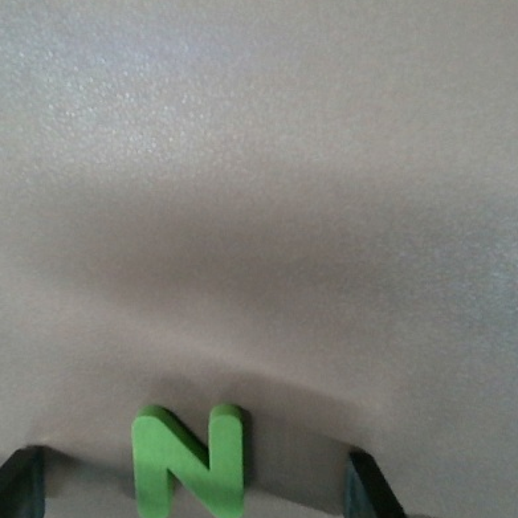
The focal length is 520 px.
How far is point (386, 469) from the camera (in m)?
0.144
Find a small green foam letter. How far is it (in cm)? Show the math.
Pixel: (167, 451)
Edge pixels: (134, 464), (243, 462)
Size in the image = sqrt((243 - 134)^2 + (464 - 462)^2) = 109 px
True size: about 2.9 cm
Depth = focal length * true size / size in the image = 520 * 2.9 / 109 = 13.8 cm
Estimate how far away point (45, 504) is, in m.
0.148
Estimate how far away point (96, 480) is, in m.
0.146
